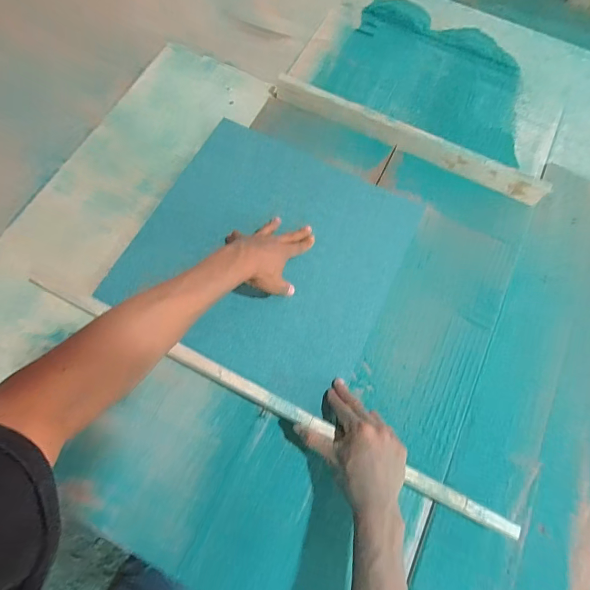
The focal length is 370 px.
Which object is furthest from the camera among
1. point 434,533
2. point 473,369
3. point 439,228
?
point 439,228

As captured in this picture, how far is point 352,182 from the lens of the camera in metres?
0.653

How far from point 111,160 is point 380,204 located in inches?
18.46

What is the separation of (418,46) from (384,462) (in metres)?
0.813

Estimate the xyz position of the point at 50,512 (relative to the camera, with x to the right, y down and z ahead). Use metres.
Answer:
(-0.150, 0.133, 0.213)

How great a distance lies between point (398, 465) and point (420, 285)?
0.284 m

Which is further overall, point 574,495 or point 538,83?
point 538,83

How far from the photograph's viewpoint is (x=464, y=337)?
1.895ft

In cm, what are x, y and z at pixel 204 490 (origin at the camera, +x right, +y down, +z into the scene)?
(-12.4, 26.7, 48.7)

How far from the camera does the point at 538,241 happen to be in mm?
652

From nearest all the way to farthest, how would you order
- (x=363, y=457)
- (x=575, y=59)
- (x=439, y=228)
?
(x=363, y=457) → (x=439, y=228) → (x=575, y=59)

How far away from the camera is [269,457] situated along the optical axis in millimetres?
507

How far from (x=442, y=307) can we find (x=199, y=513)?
1.523 feet

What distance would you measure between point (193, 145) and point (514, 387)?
2.203 feet

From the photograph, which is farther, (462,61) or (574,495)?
(462,61)

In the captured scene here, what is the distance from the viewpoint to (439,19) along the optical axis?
0.837m

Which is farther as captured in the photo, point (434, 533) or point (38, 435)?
point (434, 533)

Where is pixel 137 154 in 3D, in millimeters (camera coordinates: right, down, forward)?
(-281, -248, 644)

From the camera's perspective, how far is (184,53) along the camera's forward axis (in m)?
0.729

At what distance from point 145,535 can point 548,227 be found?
79.3 centimetres

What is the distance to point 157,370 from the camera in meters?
0.524

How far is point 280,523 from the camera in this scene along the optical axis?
0.480 m

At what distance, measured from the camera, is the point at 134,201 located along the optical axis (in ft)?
2.055
